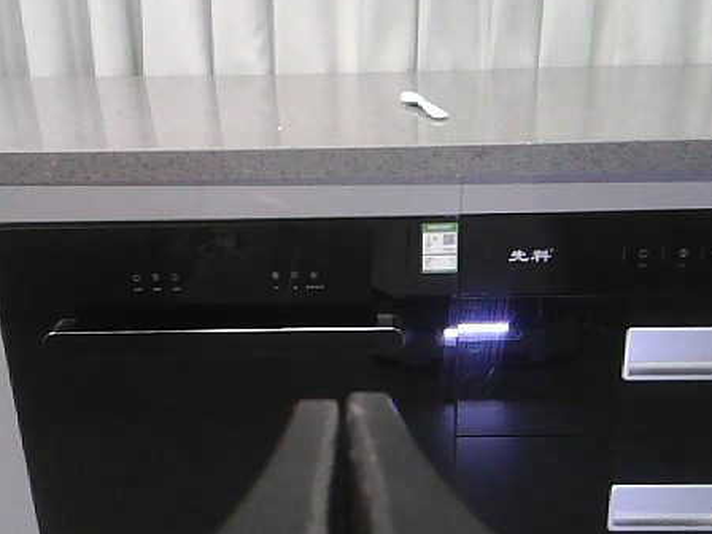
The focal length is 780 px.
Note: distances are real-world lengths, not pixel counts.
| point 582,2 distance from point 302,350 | 87.5 cm. |
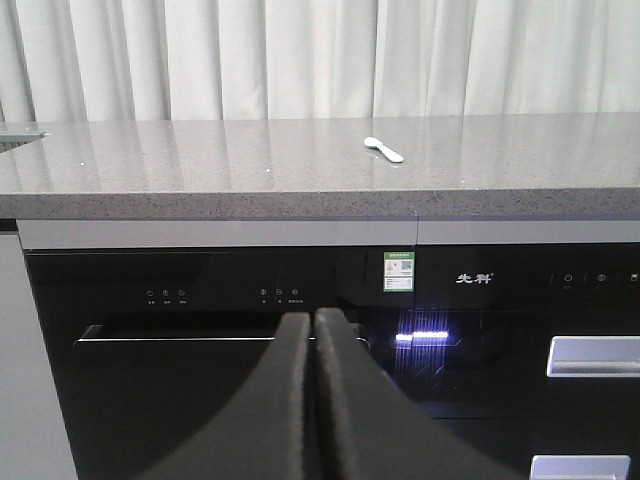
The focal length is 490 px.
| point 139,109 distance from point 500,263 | 99.7 cm. |
